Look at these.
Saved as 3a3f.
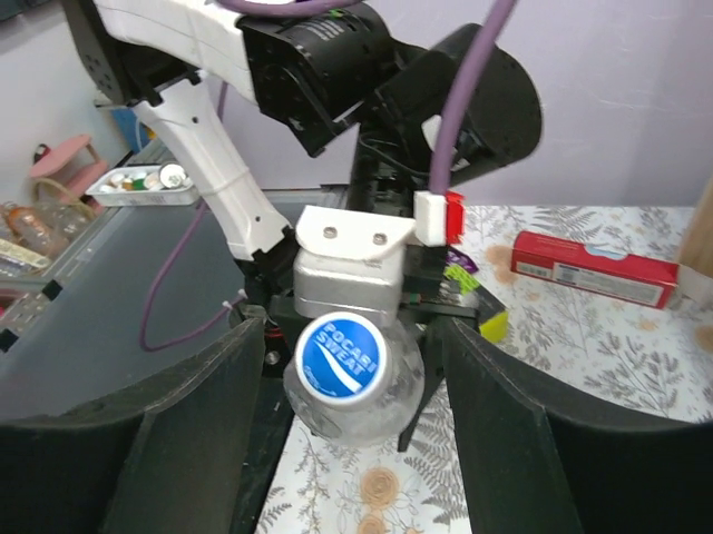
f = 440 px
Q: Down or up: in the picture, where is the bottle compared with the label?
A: Down
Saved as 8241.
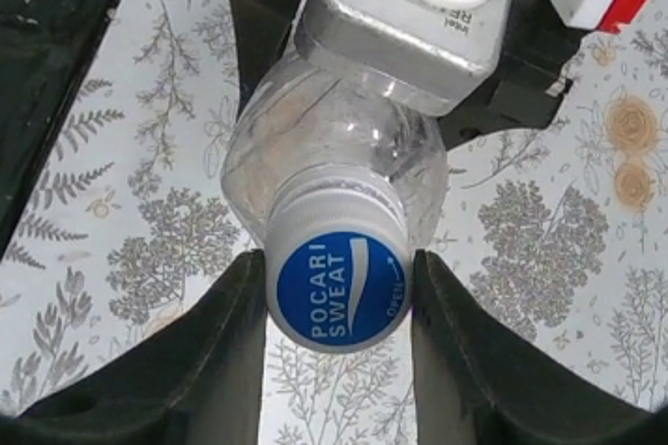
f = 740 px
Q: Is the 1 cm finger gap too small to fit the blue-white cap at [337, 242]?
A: Yep
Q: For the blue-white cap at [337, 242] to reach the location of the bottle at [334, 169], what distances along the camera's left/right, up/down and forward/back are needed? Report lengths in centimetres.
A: 0.1 cm left, 1.4 cm up, 2.1 cm forward
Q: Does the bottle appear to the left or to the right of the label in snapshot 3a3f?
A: Left
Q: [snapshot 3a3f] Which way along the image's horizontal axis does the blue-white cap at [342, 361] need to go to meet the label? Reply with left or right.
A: Right
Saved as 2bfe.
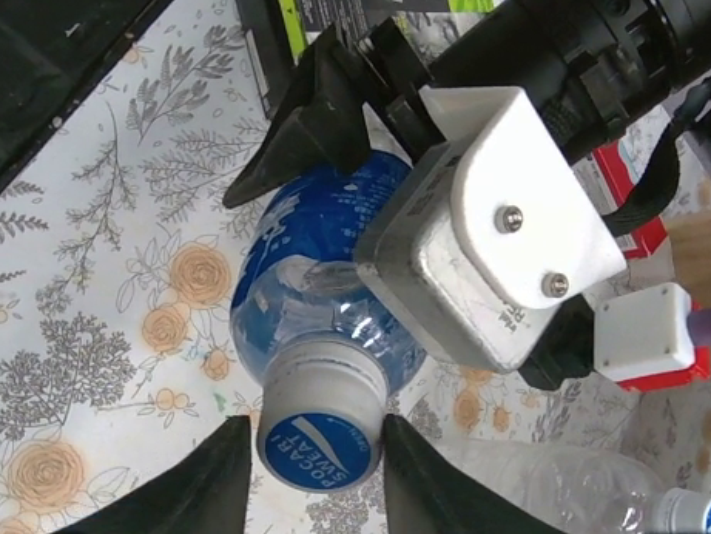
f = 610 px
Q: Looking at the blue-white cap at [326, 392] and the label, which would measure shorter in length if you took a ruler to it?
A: The label
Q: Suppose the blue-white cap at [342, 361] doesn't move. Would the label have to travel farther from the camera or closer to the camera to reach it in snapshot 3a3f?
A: Closer
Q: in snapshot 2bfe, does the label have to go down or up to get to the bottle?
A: Up
